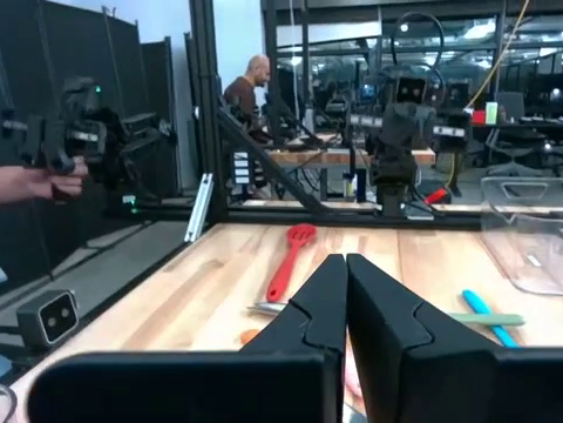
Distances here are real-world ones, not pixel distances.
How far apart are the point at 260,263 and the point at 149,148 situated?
1.601 ft

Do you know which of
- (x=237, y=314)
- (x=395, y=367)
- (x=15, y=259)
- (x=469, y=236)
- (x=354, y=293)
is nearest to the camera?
(x=395, y=367)

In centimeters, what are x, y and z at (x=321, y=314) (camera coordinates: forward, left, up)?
(7.0, -0.8, -1.9)

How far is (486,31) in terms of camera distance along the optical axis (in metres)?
3.88

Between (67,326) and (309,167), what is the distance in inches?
55.68

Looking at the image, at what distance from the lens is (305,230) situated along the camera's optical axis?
28.48 inches

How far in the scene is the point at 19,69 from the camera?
2.39 m

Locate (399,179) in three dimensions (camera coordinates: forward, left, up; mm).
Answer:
(727, -231, 63)

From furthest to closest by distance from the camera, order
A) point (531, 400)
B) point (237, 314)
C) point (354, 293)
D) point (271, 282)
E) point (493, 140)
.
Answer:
point (493, 140) > point (271, 282) > point (237, 314) > point (354, 293) > point (531, 400)

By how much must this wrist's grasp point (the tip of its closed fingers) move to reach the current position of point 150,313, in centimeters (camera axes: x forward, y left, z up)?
(38.0, 18.1, -10.8)

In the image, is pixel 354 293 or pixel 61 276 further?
pixel 61 276

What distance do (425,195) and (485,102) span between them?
11.323 feet

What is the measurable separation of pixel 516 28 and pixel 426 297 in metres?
4.41

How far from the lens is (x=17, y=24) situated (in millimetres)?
2390

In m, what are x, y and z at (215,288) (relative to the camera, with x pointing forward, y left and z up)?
(0.544, 0.091, -0.107)

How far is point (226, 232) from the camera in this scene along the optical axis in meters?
0.77

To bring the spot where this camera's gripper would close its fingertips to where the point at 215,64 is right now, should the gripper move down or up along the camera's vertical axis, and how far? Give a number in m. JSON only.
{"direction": "up", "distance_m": 0.310}

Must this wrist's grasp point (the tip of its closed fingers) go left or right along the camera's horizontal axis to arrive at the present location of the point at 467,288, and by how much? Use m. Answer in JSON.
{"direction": "right", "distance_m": 0.234}

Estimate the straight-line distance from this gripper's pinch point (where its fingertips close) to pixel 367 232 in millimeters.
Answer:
641

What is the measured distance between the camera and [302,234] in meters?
0.71

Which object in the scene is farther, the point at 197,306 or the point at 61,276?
the point at 61,276

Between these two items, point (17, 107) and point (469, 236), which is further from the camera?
point (17, 107)

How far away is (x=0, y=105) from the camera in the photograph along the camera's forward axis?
2.26 metres

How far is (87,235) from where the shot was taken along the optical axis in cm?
289.9

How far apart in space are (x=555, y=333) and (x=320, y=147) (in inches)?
58.59

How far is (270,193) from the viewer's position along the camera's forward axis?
3.033ft

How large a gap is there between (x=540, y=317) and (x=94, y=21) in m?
3.50
